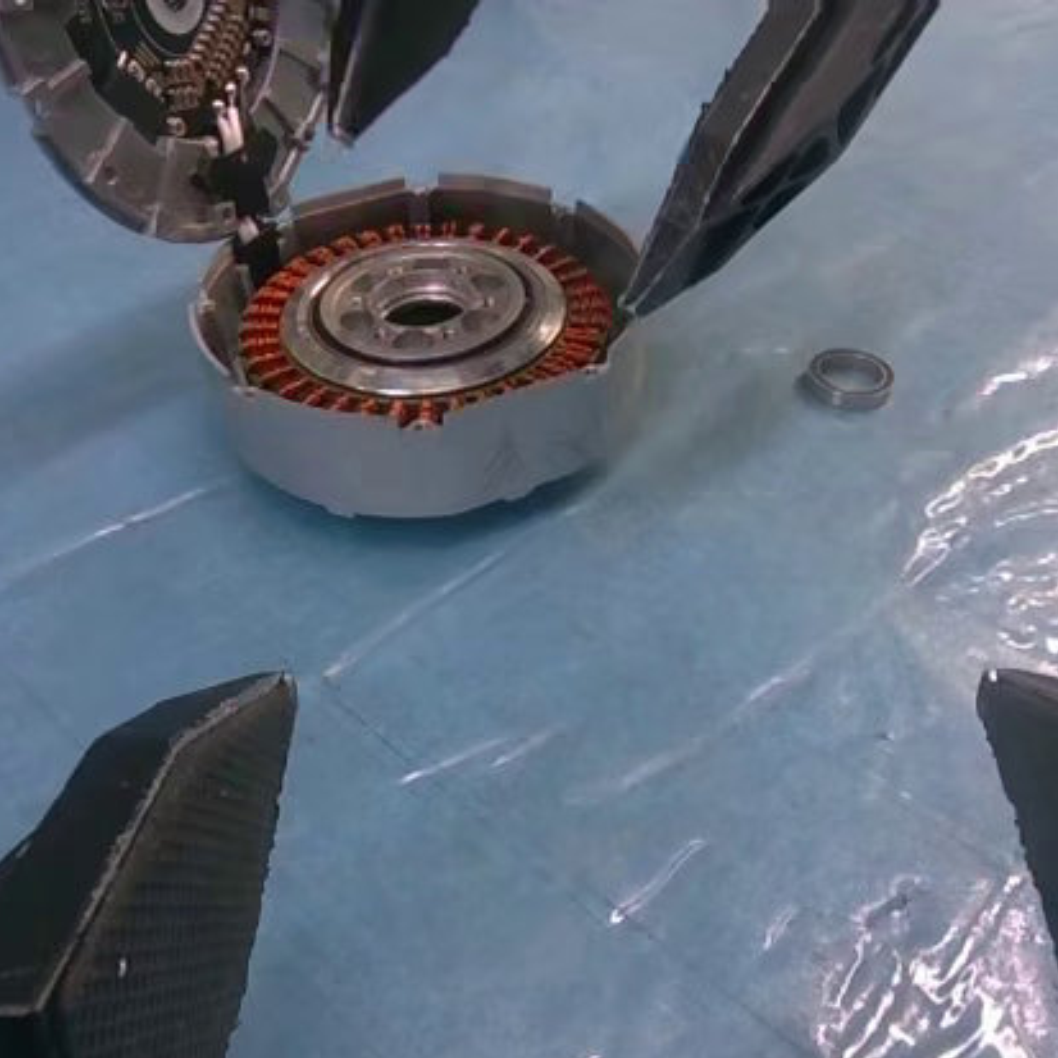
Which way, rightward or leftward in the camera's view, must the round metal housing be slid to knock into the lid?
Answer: rightward
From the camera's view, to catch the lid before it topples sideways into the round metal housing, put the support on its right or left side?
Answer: left
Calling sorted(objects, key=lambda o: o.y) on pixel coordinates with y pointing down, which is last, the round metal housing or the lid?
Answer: the round metal housing
